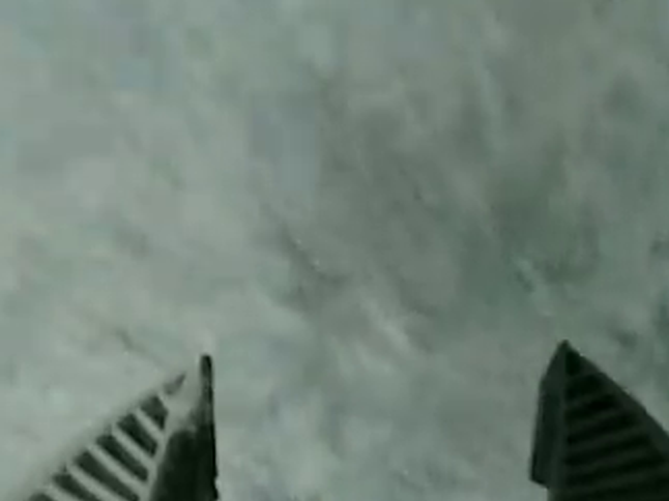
As far as I can tell, point (x=123, y=272) is 209 mm from the camera.
Point (x=322, y=367) and point (x=616, y=309) are 61 mm apart.
From where the picture was taken, point (x=450, y=342) is about 193 mm away.
Along the depth axis, point (x=106, y=255) lies beyond point (x=630, y=429) by 103 mm.
Between point (x=512, y=189) and point (x=106, y=255), the distance is 91 mm.
